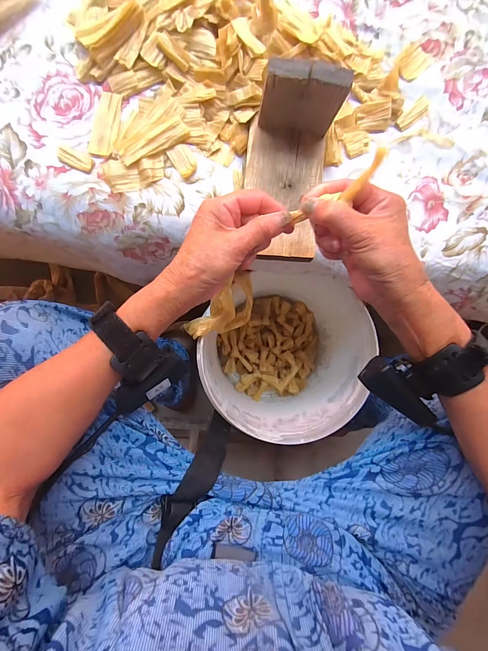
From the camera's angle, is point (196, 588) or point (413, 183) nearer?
point (196, 588)

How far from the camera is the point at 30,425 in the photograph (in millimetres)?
215

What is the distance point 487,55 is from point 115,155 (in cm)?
43.9

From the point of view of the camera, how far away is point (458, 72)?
350mm

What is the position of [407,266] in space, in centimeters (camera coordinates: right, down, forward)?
(12.3, -4.4, 23.2)

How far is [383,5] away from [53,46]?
1.229 feet

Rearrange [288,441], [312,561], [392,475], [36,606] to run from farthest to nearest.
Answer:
1. [288,441]
2. [392,475]
3. [312,561]
4. [36,606]

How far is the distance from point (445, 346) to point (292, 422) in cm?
31.8

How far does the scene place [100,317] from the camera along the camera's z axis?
0.238 metres

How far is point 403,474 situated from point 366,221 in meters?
0.243

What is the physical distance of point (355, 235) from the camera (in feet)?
0.763

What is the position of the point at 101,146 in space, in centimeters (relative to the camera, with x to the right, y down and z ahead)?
(-15.6, -19.6, 33.6)

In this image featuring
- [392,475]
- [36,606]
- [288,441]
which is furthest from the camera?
[288,441]

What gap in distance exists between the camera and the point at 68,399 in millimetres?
225

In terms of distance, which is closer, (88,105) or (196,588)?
(196,588)

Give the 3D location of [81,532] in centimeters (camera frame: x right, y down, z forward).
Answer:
(-14.3, 18.2, 26.9)

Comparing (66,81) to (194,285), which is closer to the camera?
(194,285)

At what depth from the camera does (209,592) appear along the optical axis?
0.205 meters

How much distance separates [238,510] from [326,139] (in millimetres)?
407

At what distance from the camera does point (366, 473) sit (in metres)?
0.314

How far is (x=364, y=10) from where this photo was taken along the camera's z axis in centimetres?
35.4

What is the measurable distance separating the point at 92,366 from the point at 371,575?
0.304 meters

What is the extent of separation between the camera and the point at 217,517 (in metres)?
0.305
